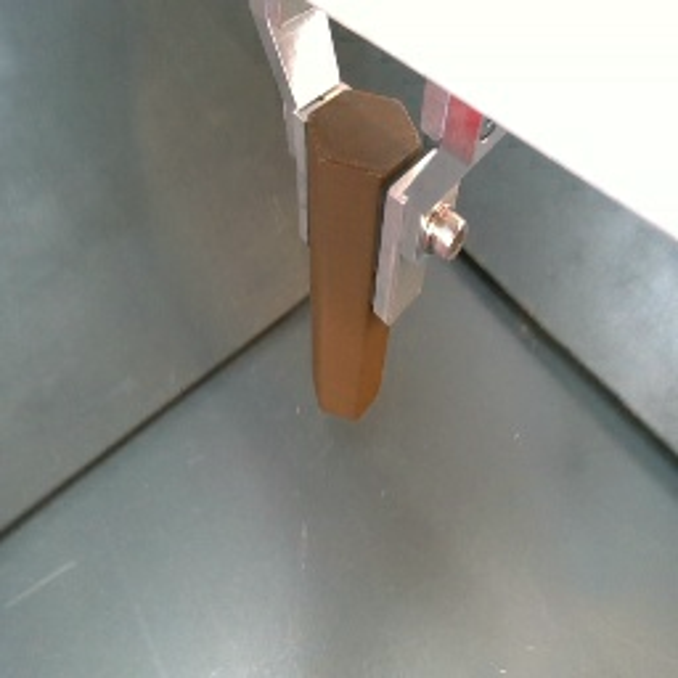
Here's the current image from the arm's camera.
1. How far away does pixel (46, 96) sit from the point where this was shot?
19.0 cm
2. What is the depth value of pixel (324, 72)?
12.7 cm
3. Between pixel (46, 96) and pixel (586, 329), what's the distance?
29.8 cm
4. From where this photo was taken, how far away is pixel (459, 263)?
29.3 cm
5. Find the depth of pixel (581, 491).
22.0 cm
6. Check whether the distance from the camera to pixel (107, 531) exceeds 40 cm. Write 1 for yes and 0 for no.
0
